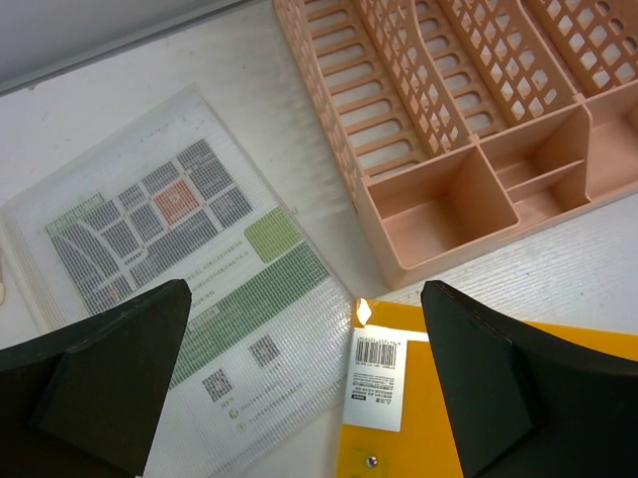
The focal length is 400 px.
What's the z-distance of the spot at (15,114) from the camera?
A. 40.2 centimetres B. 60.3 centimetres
A. 40.2 centimetres
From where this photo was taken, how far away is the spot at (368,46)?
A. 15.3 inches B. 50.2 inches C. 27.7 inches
A. 15.3 inches
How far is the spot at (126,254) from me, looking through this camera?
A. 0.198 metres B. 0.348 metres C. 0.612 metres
B. 0.348 metres
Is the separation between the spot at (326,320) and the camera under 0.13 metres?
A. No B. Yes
A. No
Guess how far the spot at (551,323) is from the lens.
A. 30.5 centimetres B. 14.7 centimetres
A. 30.5 centimetres
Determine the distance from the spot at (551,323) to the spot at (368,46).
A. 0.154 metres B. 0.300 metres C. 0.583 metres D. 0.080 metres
B. 0.300 metres
